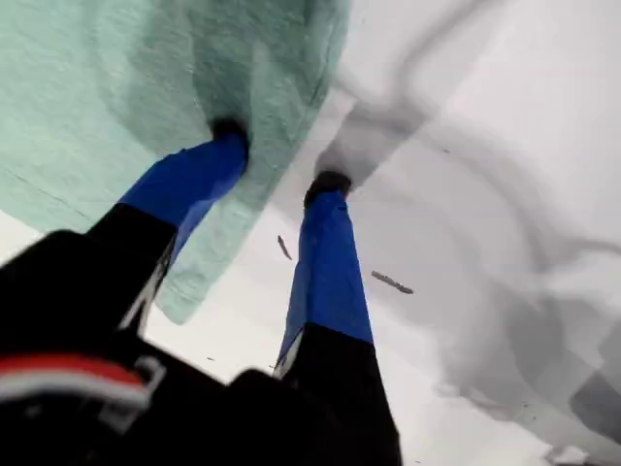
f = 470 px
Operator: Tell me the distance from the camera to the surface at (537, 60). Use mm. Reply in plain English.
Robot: It's roughly 107 millimeters from the lens.
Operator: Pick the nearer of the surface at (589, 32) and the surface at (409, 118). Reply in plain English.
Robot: It looks like the surface at (589, 32) is nearer.
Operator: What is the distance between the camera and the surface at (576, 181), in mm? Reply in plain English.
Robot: I'd say 125 millimeters.
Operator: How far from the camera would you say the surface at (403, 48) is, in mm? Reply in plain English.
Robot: Roughly 116 millimeters.
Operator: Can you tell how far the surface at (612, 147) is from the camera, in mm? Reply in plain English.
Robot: The surface at (612, 147) sits about 115 millimeters away.
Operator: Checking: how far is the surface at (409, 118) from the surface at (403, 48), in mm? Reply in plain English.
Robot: Around 20 millimeters.
